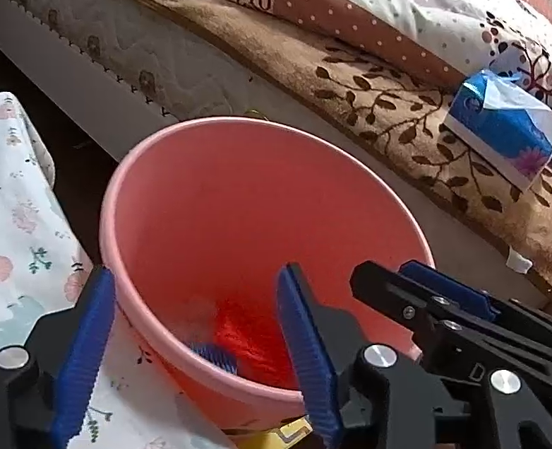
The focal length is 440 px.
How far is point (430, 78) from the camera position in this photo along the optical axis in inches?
21.39

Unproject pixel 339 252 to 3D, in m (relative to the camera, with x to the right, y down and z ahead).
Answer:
(0.055, 0.024, 0.369)

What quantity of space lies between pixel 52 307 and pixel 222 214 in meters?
0.180

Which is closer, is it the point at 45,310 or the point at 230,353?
the point at 45,310

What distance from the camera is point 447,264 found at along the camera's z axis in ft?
1.728

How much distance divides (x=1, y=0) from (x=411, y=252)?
1115 mm

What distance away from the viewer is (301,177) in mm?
361

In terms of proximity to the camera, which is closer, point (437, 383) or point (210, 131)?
point (437, 383)

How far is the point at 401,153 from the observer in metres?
0.486

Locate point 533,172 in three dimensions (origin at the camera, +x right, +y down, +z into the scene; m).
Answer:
(0.304, -0.048, 0.443)

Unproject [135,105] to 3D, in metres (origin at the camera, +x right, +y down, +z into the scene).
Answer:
(-0.248, -0.211, 0.724)

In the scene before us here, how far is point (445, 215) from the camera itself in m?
0.497

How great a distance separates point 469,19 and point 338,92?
0.730 feet

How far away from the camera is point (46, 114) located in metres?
0.979

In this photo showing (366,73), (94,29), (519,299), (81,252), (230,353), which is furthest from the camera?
(94,29)

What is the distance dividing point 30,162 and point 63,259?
88 millimetres

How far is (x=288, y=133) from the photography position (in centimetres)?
34.5

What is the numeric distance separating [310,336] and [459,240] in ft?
1.502

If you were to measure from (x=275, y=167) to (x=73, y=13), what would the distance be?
0.631m

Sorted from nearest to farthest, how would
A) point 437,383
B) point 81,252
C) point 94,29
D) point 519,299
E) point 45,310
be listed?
point 437,383 → point 45,310 → point 81,252 → point 519,299 → point 94,29

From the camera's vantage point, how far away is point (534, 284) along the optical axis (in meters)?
0.450

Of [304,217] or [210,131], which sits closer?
[210,131]

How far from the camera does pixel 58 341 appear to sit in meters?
0.084
